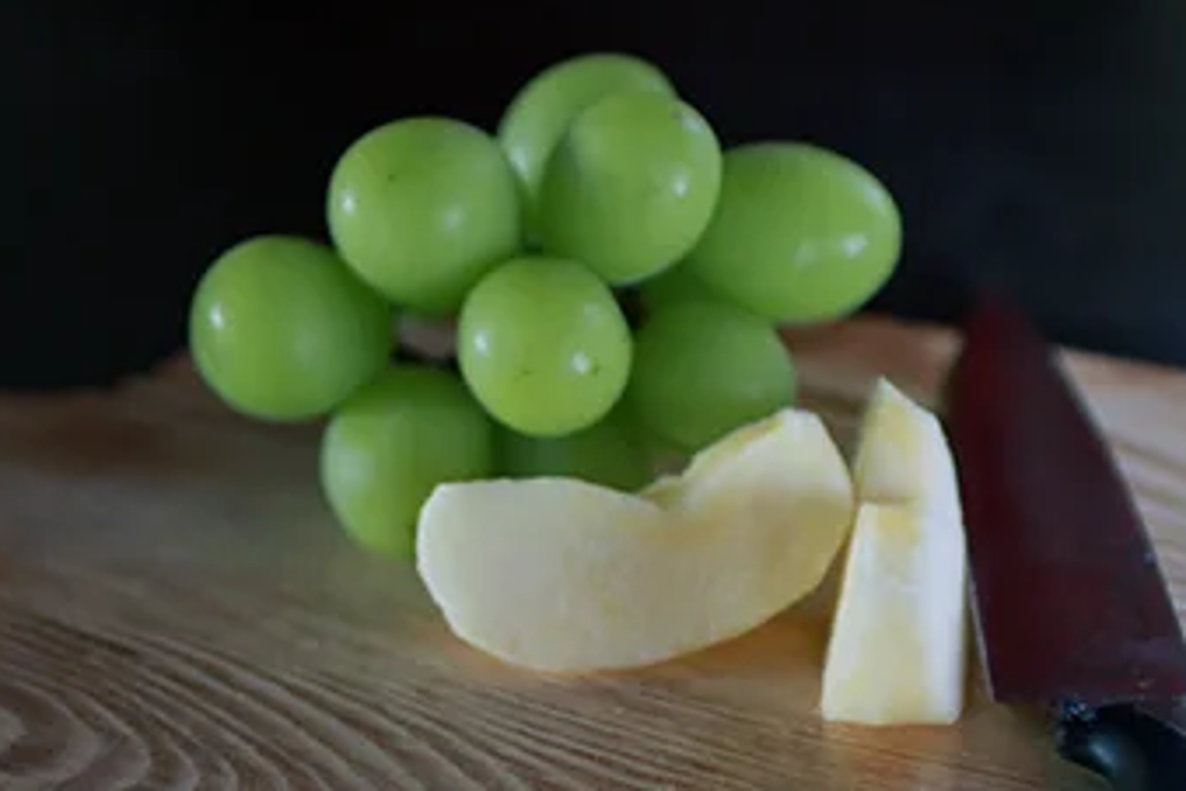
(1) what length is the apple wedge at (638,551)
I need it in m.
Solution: 0.062 meters
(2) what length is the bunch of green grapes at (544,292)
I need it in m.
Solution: 0.105 meters
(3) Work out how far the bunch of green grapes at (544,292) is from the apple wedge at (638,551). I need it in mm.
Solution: 40 millimeters
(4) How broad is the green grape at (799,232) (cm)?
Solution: 2.7 centimeters
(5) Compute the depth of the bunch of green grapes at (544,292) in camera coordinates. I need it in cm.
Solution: 51.8 centimeters
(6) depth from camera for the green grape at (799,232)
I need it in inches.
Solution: 21.1 inches
